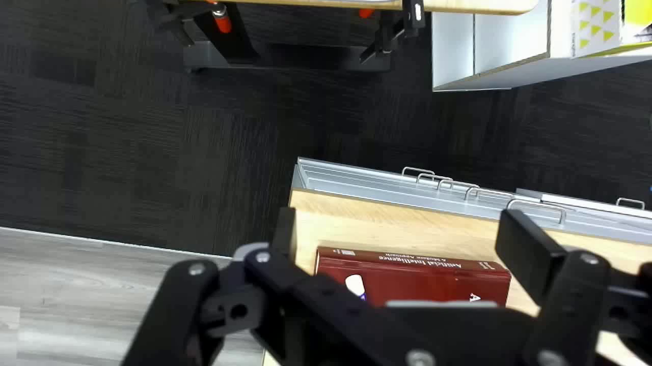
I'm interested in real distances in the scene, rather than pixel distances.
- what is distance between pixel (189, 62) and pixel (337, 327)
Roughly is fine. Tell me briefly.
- I'd say 1239 millimeters.
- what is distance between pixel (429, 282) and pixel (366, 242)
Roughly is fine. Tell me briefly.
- I'd say 90 millimeters.
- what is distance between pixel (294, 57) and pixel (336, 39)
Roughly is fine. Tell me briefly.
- I'd say 176 millimeters.
